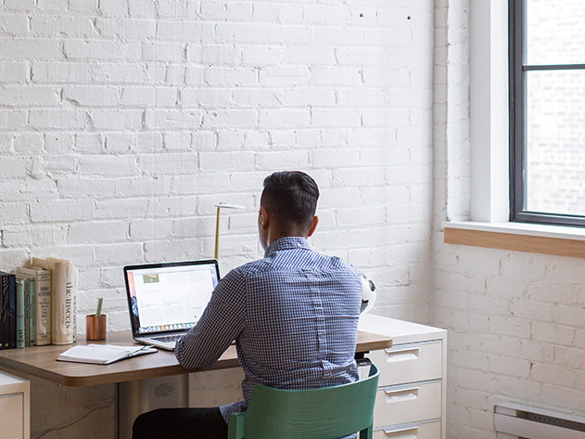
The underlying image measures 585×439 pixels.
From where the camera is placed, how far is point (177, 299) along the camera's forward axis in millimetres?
3414

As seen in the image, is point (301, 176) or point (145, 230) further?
point (145, 230)

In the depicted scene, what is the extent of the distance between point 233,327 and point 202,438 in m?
0.38

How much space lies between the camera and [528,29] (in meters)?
4.29

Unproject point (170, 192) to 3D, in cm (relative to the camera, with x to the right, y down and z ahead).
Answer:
(-45, -10, 367)

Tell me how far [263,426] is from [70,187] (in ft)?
4.06

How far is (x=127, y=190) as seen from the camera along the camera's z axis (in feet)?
11.7

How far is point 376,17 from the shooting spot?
4212 millimetres

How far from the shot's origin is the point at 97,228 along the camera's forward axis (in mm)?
3508

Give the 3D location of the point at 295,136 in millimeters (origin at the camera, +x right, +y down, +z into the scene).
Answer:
(11, -333, 3991)

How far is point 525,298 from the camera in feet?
13.5

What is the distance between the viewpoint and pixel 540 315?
13.3 ft

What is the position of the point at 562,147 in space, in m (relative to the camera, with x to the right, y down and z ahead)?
(1.14, -0.30, 4.18)

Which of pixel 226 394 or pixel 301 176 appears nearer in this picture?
pixel 301 176

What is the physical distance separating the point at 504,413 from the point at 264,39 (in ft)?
6.04

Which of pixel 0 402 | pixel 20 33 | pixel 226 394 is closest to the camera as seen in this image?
pixel 0 402

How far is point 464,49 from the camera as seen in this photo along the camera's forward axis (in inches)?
172

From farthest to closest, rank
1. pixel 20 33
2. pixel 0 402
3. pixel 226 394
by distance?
pixel 226 394
pixel 20 33
pixel 0 402

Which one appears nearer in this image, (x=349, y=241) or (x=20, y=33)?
(x=20, y=33)

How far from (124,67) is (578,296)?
77.5 inches

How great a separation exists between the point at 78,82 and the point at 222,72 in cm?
59

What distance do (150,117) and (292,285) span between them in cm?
113

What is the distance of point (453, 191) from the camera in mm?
4395
